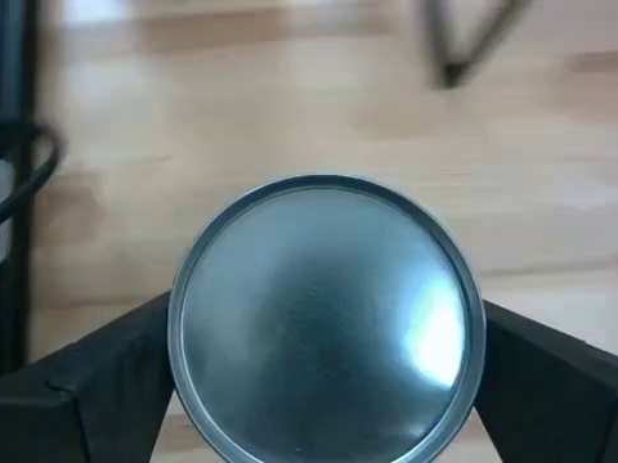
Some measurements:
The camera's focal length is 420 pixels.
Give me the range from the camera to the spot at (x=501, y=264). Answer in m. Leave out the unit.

0.221

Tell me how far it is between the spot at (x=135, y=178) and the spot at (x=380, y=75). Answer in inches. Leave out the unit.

5.7

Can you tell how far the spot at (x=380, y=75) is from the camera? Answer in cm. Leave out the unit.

23.6

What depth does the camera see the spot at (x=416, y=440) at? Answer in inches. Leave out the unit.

3.2

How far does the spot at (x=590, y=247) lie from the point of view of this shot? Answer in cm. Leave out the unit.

22.6

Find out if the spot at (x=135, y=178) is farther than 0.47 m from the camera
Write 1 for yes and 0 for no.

0

